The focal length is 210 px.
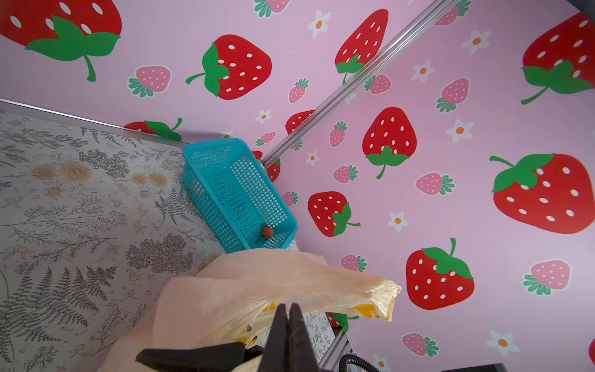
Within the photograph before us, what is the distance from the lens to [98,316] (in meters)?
0.334

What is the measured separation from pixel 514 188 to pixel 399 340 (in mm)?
540

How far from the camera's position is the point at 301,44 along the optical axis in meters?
0.566

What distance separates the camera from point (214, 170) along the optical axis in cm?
67.8

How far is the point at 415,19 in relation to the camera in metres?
0.661

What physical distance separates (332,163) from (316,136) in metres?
0.131

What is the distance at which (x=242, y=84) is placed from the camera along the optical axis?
592mm

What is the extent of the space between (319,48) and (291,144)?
386mm

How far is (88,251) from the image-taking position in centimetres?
36.2

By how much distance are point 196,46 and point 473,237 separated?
849 millimetres

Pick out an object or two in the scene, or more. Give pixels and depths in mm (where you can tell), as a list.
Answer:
- red strawberry (267, 231): 696 mm
- blue mesh basket (231, 192)

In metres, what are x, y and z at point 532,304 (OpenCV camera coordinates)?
(0.621, 0.257, 0.526)

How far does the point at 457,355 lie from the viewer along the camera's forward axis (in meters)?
0.607

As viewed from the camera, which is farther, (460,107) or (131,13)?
(460,107)

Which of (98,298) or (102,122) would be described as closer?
(98,298)

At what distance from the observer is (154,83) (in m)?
0.482

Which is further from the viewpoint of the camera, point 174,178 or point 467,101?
point 467,101

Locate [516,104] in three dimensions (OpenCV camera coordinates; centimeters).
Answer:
(59.6, -22.3, 54.3)
